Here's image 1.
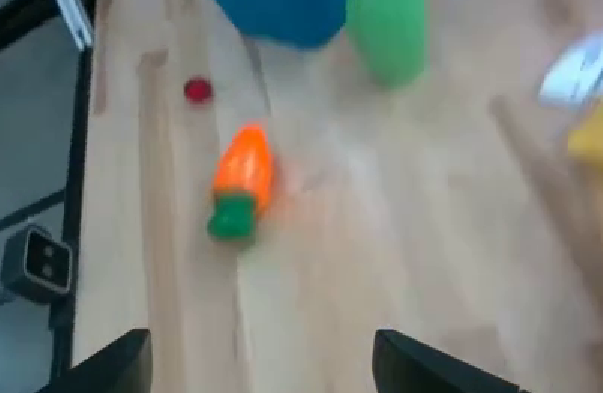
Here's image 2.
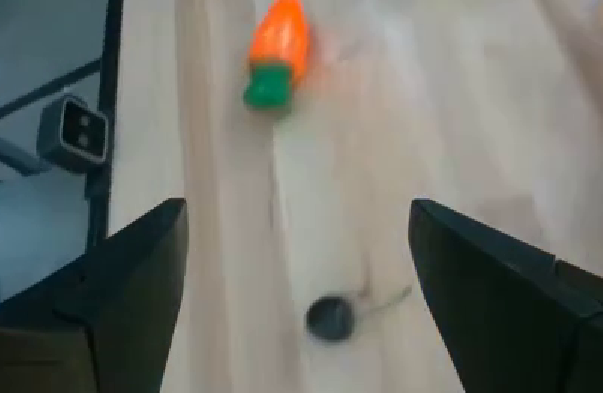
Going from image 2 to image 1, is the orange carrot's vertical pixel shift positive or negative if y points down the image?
Positive.
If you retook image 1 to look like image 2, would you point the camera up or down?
Down.
